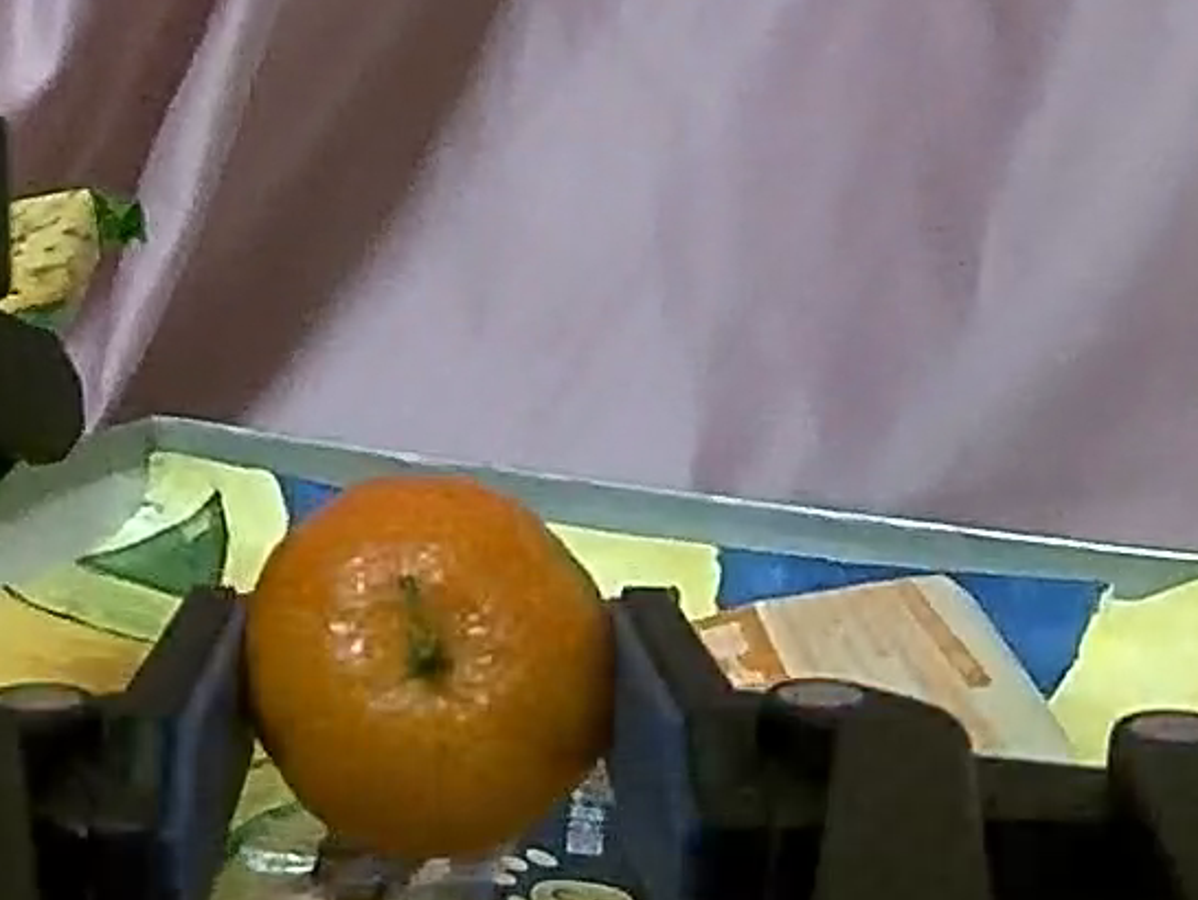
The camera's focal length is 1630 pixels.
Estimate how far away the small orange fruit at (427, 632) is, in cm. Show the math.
True span ≈ 3.2 cm
Opposite edges: (427, 477), (427, 859)
Apparent span = 859 - 477 = 382 px
Depth = focal length × true span / apparent span = 1630 × 3.2 / 382 = 13.7 cm
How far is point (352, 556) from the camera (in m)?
0.130
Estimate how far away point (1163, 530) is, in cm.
43.9
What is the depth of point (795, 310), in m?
0.475
